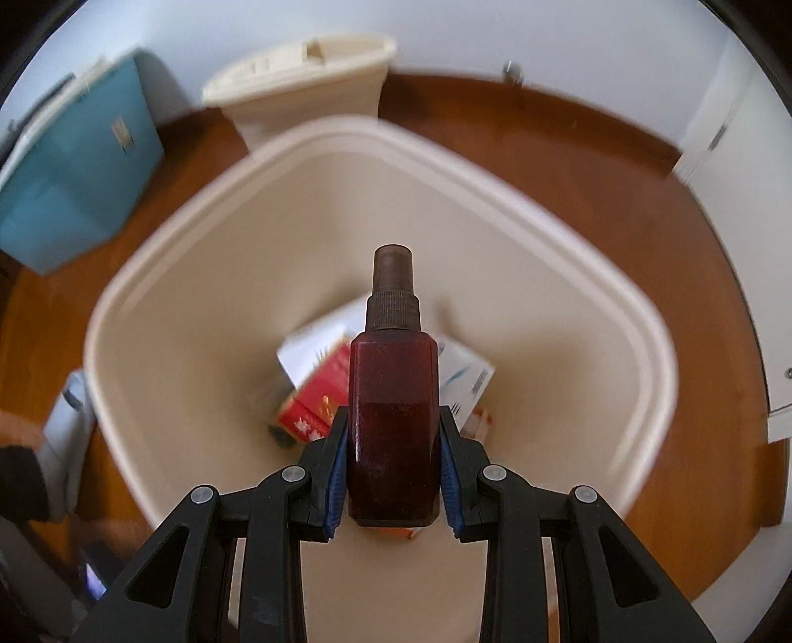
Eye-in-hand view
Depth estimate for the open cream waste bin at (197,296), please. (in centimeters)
19.4 centimeters
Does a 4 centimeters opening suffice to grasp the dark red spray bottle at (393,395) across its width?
yes
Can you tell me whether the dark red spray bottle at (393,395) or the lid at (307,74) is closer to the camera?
the dark red spray bottle
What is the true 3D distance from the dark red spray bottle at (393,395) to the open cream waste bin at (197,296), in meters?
0.182 meters
